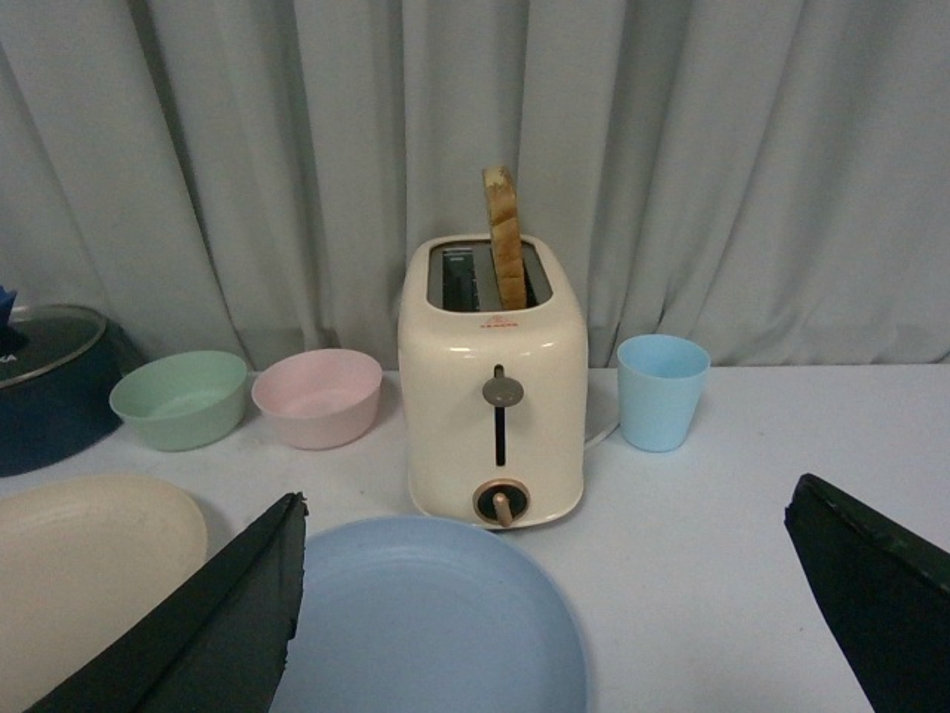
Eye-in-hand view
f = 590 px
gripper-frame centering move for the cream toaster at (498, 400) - 0.4 centimeters to the right / 12.1 centimeters down.
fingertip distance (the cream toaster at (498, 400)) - 24.5 centimeters.
